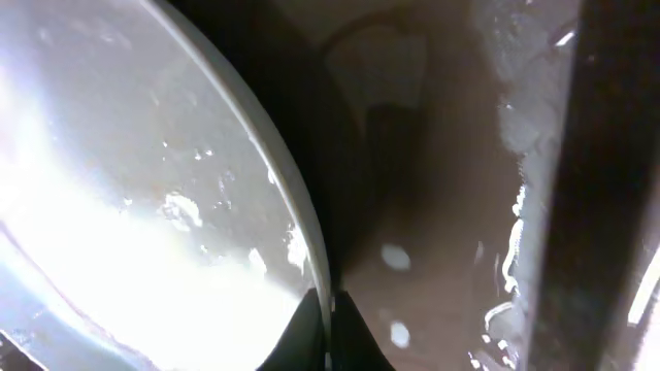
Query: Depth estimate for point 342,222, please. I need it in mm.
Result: 94
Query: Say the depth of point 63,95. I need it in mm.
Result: 102
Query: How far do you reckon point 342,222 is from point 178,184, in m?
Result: 0.049
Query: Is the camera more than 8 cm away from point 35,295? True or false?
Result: true
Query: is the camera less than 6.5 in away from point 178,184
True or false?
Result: true
